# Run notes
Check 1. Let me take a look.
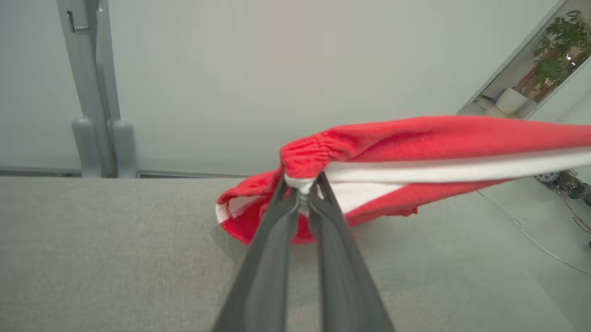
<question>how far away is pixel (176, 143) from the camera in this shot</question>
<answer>I'd say 53.8cm.</answer>
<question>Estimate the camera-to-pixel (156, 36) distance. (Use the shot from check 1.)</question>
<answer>I'd estimate 37.1cm.</answer>
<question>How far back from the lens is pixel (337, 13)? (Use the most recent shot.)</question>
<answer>I'd say 41.8cm.</answer>
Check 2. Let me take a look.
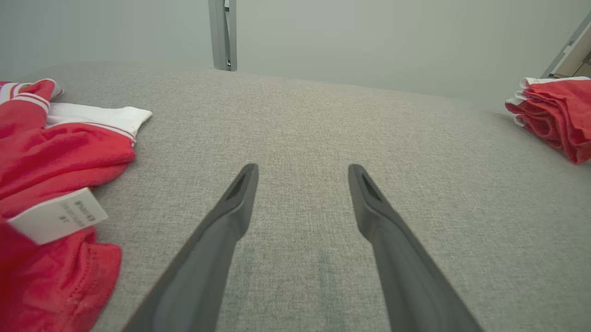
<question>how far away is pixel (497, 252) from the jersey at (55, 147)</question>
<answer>roughly 30.6cm</answer>
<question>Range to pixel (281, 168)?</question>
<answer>Close to 18.2cm.</answer>
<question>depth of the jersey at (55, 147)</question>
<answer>It's roughly 13.3cm from the lens.</answer>
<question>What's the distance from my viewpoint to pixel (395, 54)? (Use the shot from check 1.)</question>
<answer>It's 51.0cm away.</answer>
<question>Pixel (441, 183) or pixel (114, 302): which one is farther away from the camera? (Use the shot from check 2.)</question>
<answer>pixel (441, 183)</answer>
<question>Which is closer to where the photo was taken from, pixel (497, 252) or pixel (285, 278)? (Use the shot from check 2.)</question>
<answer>Pixel (285, 278), it seems.</answer>
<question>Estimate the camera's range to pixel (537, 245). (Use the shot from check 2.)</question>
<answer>The depth is 16.5cm.</answer>
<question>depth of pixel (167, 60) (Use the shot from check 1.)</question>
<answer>Somewhere near 40.3cm.</answer>
